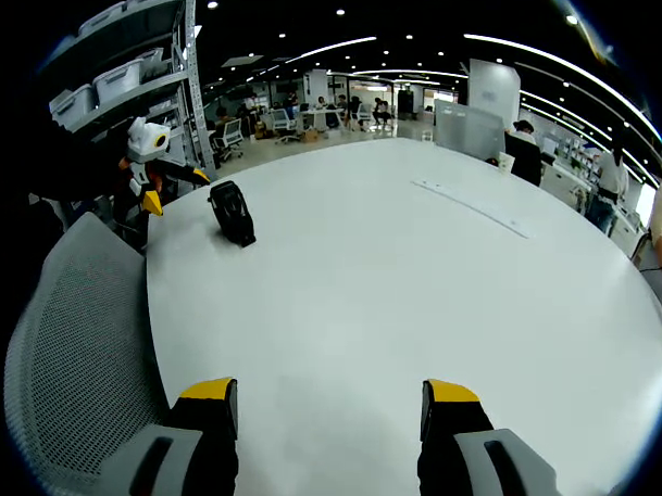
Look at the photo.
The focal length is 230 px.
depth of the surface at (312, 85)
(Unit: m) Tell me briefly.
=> I'd say 4.609 metres.
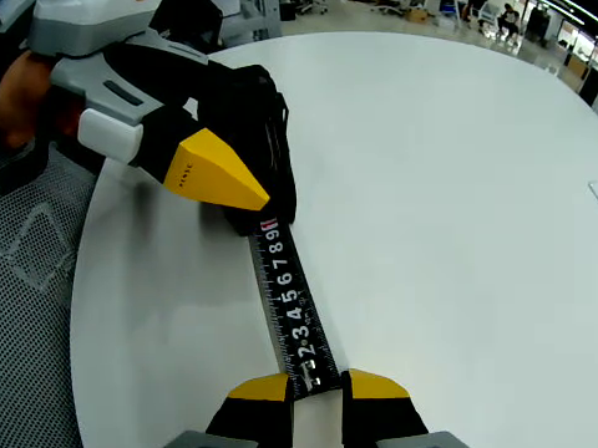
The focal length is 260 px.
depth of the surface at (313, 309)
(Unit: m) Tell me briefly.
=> I'd say 0.119 metres.
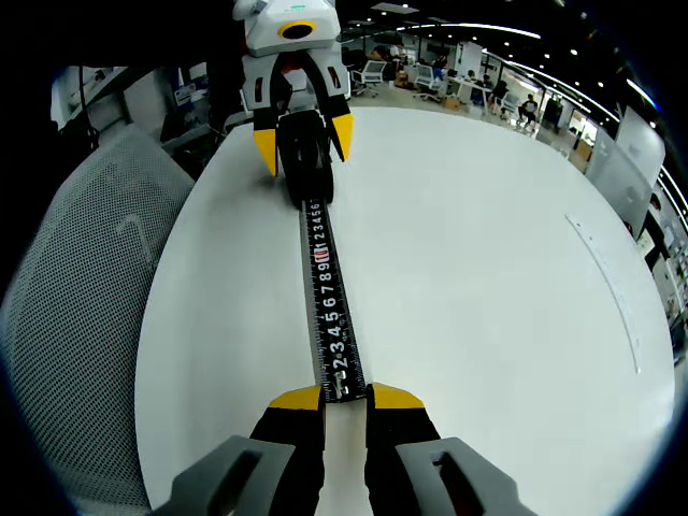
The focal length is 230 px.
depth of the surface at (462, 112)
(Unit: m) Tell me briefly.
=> I'd say 2.934 metres.
